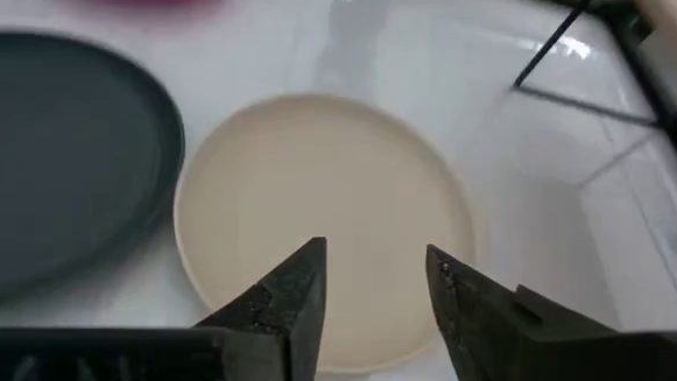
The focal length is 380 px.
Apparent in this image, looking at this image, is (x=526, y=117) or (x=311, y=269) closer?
(x=311, y=269)

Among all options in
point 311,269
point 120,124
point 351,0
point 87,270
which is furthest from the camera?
point 351,0

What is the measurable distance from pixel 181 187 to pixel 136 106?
0.230 ft

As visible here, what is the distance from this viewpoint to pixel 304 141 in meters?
0.29

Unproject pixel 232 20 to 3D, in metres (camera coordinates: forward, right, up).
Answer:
(0.349, -0.100, 0.160)

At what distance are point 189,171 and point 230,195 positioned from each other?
0.102ft

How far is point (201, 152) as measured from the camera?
0.25 meters

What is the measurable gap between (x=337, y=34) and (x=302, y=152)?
0.518 feet

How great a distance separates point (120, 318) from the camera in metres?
0.20

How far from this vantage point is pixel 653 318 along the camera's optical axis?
0.29 metres

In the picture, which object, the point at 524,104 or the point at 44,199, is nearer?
the point at 44,199

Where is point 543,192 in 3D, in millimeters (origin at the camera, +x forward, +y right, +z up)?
(331, 180, -2)

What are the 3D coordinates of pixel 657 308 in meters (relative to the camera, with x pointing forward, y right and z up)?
(0.295, 0.248, -0.092)

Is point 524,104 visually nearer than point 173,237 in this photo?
No

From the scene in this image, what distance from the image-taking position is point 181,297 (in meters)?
0.22

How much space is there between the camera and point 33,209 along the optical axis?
0.21m

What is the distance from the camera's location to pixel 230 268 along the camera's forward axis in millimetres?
231

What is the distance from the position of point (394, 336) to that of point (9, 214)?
233 mm

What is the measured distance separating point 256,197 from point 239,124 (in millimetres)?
53

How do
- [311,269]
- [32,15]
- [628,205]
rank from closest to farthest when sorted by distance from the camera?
[311,269], [32,15], [628,205]

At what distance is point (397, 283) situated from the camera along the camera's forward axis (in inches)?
9.92

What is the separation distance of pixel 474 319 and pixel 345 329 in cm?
16.5

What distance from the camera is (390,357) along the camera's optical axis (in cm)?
22.4
